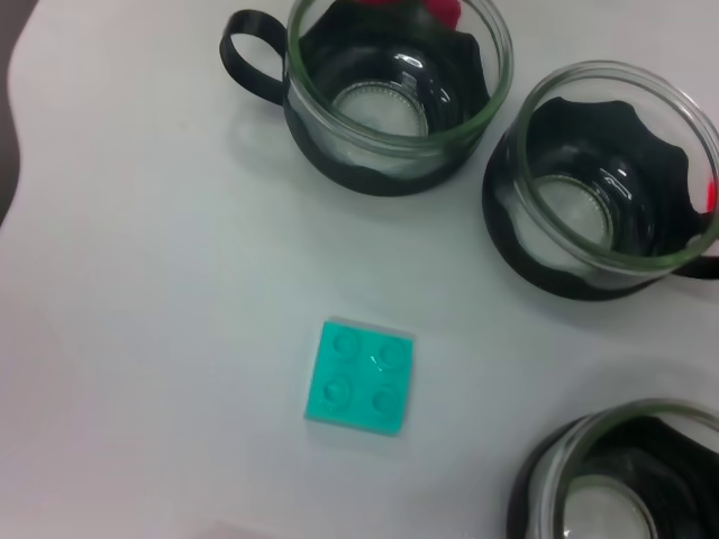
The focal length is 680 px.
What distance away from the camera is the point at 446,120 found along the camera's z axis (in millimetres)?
261

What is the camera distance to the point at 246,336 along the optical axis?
0.765ft

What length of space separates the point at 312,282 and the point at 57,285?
0.09 metres

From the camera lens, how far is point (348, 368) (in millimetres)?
227

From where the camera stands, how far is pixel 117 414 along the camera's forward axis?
0.22 metres

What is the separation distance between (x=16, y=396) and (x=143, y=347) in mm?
40

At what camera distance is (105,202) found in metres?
0.24

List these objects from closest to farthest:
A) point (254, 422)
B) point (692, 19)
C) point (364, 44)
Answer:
1. point (254, 422)
2. point (364, 44)
3. point (692, 19)

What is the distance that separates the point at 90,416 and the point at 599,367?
175mm

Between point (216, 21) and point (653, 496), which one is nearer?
point (653, 496)

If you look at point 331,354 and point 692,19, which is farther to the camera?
point 692,19

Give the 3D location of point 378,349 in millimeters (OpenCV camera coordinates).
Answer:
(4, 27, 231)

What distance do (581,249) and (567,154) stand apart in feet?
0.21

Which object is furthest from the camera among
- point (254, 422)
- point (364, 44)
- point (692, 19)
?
point (692, 19)

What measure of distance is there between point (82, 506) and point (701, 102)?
0.946ft

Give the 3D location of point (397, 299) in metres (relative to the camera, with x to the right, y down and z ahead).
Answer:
(0.011, 0.010, 0.246)

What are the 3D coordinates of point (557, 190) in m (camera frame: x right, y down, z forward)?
(0.075, -0.032, 0.268)

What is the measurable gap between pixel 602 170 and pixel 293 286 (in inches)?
4.99

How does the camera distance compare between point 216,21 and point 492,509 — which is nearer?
point 492,509

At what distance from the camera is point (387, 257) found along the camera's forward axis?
251 millimetres

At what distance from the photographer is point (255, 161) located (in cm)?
25.7

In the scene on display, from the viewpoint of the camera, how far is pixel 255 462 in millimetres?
219

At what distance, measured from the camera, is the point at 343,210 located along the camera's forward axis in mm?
256
